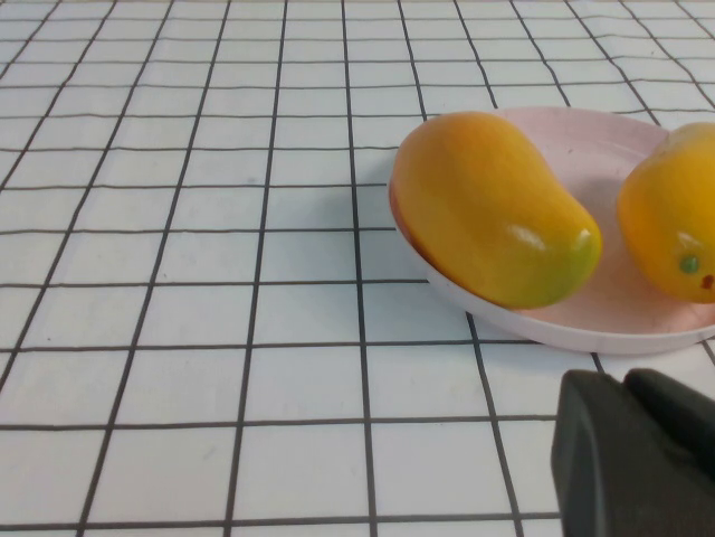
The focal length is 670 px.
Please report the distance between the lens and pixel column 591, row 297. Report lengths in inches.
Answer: It's about 12.0 inches away.
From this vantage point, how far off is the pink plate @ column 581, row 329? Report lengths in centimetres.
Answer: About 26.8 centimetres.
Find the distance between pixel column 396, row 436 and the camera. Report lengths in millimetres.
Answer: It's 252 millimetres away.
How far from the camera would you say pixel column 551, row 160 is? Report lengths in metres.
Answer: It's about 0.390 metres away.
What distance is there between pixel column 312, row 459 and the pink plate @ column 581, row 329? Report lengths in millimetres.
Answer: The distance is about 117 millimetres.
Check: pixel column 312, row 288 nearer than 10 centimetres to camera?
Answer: no
